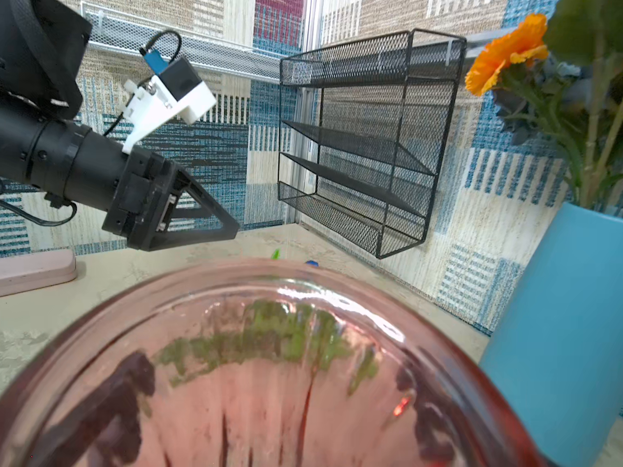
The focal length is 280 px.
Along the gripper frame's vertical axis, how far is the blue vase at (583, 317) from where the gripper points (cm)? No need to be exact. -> 8 down
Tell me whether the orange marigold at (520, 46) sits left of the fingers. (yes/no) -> No
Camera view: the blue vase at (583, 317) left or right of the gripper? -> right
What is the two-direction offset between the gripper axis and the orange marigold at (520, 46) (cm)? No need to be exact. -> 22 to the right, then 10 up
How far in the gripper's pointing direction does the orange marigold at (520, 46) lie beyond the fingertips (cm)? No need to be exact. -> 22
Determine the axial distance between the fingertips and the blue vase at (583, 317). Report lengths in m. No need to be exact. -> 0.10
